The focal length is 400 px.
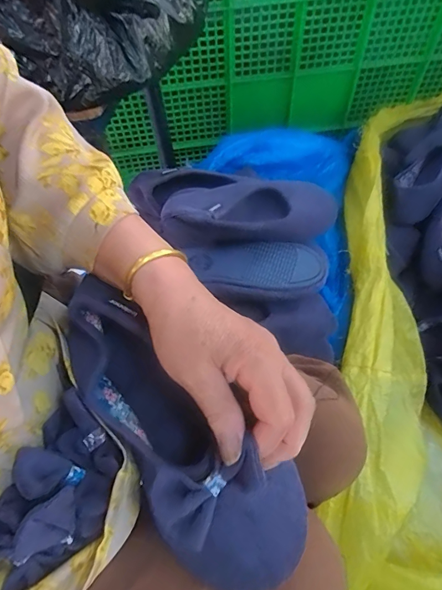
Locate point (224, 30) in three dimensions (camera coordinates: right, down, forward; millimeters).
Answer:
(7, -519, 791)

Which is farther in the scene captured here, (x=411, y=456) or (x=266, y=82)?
(x=266, y=82)

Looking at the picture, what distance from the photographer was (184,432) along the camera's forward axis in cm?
29.4

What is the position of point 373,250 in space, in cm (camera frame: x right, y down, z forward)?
(26.2, -7.6, 69.0)

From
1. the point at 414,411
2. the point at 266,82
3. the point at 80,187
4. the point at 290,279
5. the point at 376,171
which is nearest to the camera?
the point at 80,187

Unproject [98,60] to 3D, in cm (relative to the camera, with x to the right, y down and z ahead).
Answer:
(-13.7, -26.2, 44.9)

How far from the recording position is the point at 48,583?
0.801 feet

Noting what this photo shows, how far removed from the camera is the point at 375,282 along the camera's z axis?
67.1 centimetres

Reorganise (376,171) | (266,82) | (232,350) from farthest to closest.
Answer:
(266,82)
(376,171)
(232,350)

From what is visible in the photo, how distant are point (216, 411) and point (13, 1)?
17.18 inches

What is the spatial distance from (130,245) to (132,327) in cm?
5.9

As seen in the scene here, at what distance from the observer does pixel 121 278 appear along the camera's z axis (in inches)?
11.40

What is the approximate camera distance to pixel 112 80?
462 millimetres

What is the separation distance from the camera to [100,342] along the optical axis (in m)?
0.294

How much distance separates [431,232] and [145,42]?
63.1cm

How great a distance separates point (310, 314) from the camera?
0.543 meters

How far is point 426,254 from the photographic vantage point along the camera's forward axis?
79.1 centimetres

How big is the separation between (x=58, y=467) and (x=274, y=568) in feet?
0.501

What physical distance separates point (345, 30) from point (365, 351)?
65.7 centimetres

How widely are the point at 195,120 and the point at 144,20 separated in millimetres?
463

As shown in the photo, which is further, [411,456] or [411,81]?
[411,81]

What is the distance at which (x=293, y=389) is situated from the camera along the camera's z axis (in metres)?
0.254

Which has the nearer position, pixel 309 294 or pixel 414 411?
pixel 309 294
